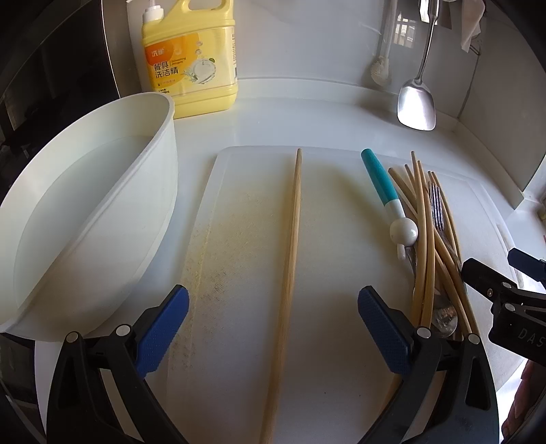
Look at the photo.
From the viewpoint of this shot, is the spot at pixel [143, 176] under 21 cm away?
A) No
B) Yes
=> B) Yes
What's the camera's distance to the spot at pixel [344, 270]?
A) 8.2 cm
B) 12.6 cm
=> B) 12.6 cm
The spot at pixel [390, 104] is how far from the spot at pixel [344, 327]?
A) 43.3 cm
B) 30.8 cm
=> A) 43.3 cm
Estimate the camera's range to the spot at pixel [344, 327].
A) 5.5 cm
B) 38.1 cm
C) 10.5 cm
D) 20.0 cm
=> C) 10.5 cm
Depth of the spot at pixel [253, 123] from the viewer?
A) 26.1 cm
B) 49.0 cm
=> A) 26.1 cm
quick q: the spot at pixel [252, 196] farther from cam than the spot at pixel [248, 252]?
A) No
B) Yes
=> B) Yes
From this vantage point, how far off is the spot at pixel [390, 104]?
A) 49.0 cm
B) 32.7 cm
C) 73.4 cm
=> B) 32.7 cm
